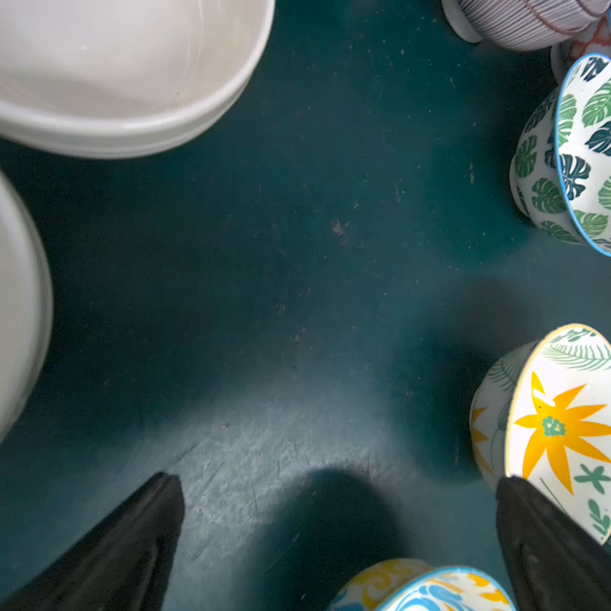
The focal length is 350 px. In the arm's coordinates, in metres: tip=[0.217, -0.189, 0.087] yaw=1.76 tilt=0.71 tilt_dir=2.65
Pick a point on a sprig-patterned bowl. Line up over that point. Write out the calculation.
Sprig-patterned bowl: pixel (583, 168)
Going straight down, the gripper lands at: (262, 424)
Error right in the image: about 0.236 m
Error up in the image: about 0.152 m
Image right, in the arm's axes = (cos(yaw), sin(yaw)) = (cos(1.76), sin(1.76)) = (-0.188, 0.982)
Image up, in the arm's axes = (-sin(yaw), cos(yaw)) = (-0.982, -0.188)
Move = error right * image right + error up * image up = 0.236 * (-0.188, 0.982) + 0.152 * (-0.982, -0.188) = (-0.194, 0.203) m
Goal = tip + move = (0.217, -0.189) + (-0.194, 0.203) = (0.023, 0.014) m
Distance to move = sqrt((-0.194)^2 + 0.203^2) = 0.281 m
Lined up before the move (within 0.02 m)? 0.281 >= 0.02, so no
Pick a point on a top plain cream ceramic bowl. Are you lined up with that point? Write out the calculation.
Top plain cream ceramic bowl: pixel (89, 78)
Going straight down, the gripper lands at: (262, 424)
Error right in the image: about -0.070 m
Error up in the image: about 0.134 m
Image right, in the arm's axes = (cos(yaw), sin(yaw)) = (cos(1.76), sin(1.76)) = (-0.188, 0.982)
Image up, in the arm's axes = (-sin(yaw), cos(yaw)) = (-0.982, -0.188)
Move = error right * image right + error up * image up = -0.070 * (-0.188, 0.982) + 0.134 * (-0.982, -0.188) = (-0.118, -0.094) m
Goal = tip + move = (0.217, -0.189) + (-0.118, -0.094) = (0.099, -0.283) m
Distance to move = sqrt((-0.118)^2 + (-0.094)^2) = 0.151 m
Lined up (within 0.02 m)? 0.151 >= 0.02, so no
